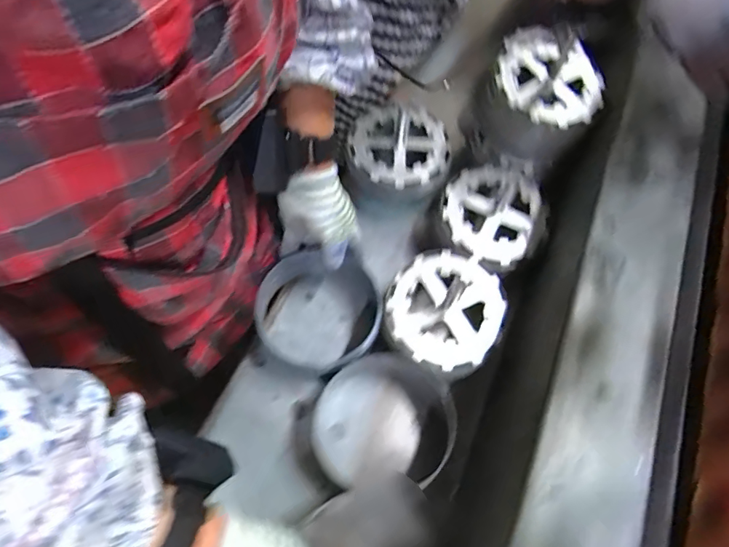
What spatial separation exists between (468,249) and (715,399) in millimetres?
267

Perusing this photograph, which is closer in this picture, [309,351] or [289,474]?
[289,474]

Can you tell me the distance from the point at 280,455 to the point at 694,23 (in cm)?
58.8

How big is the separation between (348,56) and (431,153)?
227 mm

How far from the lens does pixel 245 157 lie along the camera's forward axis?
390 mm

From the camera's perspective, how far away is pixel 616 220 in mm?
433

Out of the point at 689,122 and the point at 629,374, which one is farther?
the point at 689,122

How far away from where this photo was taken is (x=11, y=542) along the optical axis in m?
0.236

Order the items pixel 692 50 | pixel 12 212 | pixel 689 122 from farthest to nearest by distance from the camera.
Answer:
pixel 689 122 > pixel 692 50 > pixel 12 212

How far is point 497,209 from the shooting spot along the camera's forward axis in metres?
0.558

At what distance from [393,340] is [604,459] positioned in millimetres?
217

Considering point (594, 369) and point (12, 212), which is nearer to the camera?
point (12, 212)

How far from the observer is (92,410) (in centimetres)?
27.7

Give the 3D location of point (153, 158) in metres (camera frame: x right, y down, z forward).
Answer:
(-0.094, -0.051, 0.211)

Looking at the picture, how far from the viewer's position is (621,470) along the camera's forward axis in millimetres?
342

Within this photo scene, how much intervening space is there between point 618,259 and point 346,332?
0.296 metres

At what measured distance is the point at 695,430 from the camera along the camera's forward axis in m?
0.345

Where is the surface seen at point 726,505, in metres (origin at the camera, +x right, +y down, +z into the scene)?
(0.232, 0.149, 0.304)

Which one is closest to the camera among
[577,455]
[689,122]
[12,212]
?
[12,212]

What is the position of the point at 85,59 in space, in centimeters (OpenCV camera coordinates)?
(-9.5, -7.3, 16.0)

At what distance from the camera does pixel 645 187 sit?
1.508 ft

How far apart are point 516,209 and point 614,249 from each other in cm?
15.4

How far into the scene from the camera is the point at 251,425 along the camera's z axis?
52.1 cm
